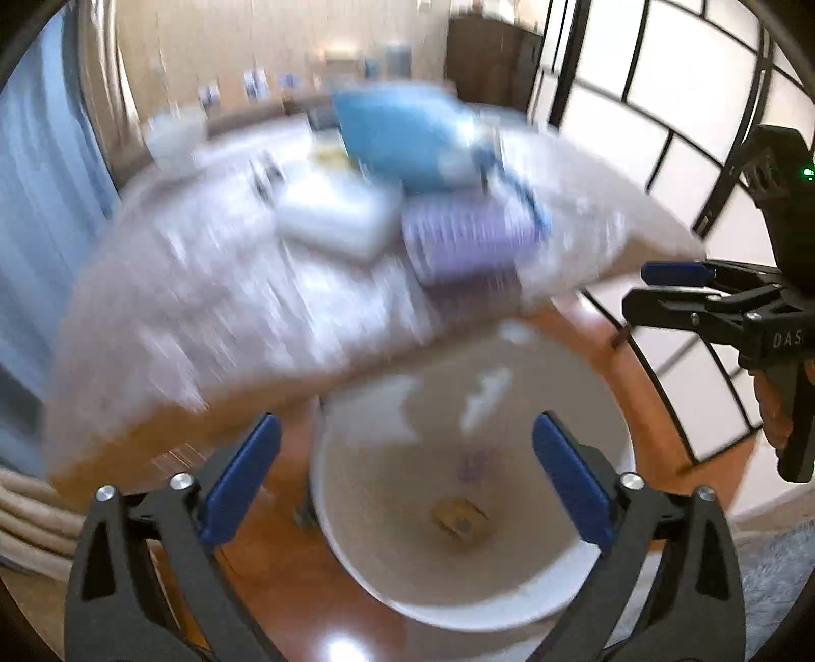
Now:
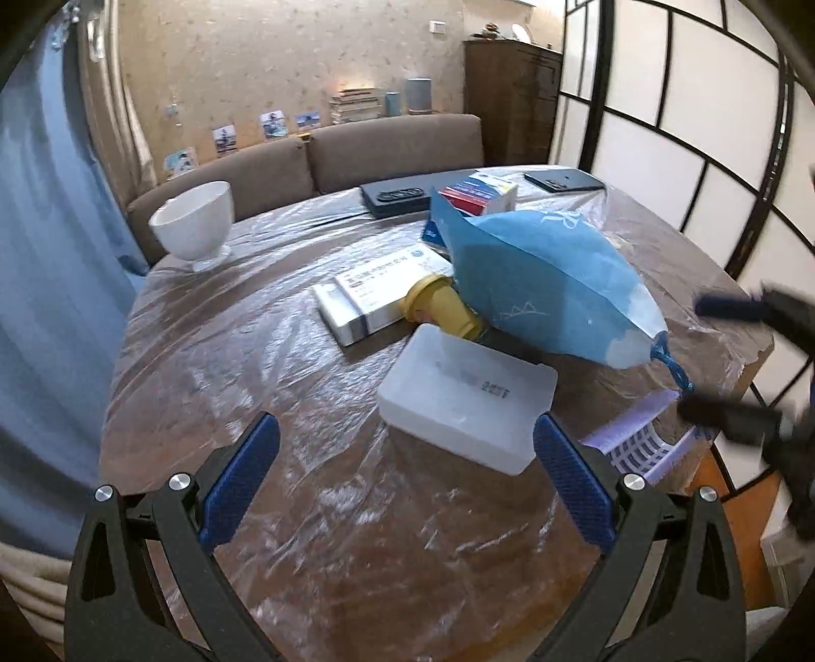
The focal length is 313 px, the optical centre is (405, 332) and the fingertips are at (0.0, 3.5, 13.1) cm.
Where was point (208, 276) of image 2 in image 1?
[180, 180]
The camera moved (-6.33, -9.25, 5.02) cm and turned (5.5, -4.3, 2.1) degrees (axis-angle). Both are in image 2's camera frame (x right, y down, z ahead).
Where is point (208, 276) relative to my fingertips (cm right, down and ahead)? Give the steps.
In image 1: (180, 180)
Lens distortion: too large to triangulate
Depth by eye ~ 25.0 cm
Right of the camera ~ -18.7 cm
Down from the camera ~ -5.2 cm
From the fingertips = (right, down, depth) - fingertips = (-18.7, -5.2, 25.0) - (0.0, 3.5, 13.1) = (-18.7, -8.7, 11.9) cm
If I closed now, would that point be between the fingertips? no
